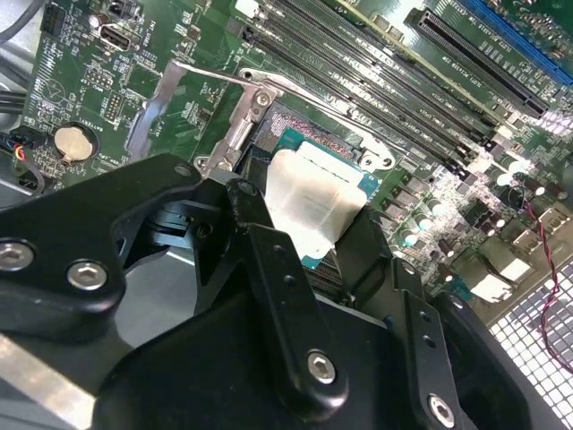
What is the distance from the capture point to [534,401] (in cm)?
8.8

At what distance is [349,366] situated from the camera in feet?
0.252

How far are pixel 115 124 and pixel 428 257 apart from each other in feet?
0.719

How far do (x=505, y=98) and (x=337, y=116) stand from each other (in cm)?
9.3

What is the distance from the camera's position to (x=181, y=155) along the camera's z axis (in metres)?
0.207

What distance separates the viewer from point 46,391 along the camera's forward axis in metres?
0.054

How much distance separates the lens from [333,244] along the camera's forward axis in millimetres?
159

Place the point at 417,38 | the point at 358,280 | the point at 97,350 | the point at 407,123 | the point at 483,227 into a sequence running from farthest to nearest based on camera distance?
1. the point at 483,227
2. the point at 407,123
3. the point at 417,38
4. the point at 358,280
5. the point at 97,350

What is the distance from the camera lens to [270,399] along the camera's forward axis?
62mm

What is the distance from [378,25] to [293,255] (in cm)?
14.2

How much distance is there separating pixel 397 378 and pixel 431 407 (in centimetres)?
1.0

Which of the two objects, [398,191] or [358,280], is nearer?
[358,280]

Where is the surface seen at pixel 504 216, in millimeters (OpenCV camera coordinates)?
(143, 3, 230)

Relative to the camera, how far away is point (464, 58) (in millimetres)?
182

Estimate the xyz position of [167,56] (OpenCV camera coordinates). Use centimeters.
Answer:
(-6.0, -8.0, 18.1)

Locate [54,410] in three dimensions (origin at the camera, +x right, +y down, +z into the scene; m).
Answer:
(-0.035, 0.030, 0.054)

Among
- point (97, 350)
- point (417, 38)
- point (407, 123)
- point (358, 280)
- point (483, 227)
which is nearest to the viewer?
point (97, 350)

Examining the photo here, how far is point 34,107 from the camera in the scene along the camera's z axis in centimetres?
19.1

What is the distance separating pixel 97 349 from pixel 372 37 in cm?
17.9

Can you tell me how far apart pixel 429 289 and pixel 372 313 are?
17.6 cm

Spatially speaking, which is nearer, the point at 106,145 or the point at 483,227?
the point at 106,145

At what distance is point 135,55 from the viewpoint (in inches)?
7.08

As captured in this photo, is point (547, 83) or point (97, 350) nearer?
point (97, 350)
